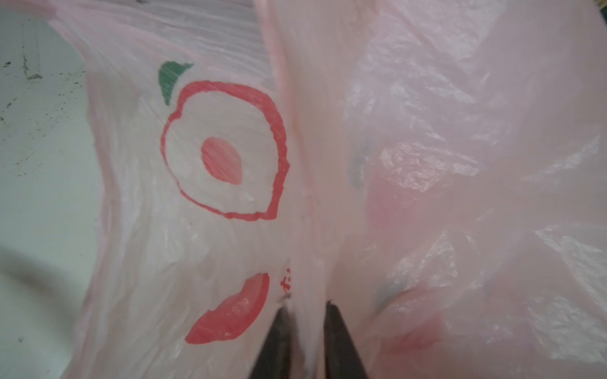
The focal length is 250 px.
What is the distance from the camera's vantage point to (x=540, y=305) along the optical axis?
0.121 meters

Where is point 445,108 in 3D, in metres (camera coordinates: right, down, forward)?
(0.064, -0.034, 0.111)

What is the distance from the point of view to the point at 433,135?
11.7cm

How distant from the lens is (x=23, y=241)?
17.9cm

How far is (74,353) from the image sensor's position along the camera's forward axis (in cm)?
15.6

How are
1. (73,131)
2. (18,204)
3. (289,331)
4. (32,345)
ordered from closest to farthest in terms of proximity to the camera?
(289,331) → (32,345) → (18,204) → (73,131)

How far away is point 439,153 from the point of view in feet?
0.391

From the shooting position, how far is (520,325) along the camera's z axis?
0.125m

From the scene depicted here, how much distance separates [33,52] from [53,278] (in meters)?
0.213

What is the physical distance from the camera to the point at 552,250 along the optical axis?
0.386 ft

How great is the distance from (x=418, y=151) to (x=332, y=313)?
0.265 feet

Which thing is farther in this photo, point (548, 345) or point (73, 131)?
point (73, 131)

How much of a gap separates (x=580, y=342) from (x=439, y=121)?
112mm

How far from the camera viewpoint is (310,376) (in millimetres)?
66

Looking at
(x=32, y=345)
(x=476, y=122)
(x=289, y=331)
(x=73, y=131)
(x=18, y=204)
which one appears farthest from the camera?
(x=73, y=131)

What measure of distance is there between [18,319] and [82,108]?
15.4cm

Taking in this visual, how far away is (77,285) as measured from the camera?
0.559ft

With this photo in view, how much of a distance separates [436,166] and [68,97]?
0.987 ft

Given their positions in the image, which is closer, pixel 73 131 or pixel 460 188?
pixel 460 188

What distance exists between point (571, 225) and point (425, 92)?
8.7cm

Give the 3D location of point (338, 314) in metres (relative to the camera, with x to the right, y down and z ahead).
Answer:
(0.011, 0.038, 0.083)

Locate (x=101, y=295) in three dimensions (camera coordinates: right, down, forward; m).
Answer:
(-0.129, 0.063, 0.167)

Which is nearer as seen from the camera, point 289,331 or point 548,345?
point 289,331
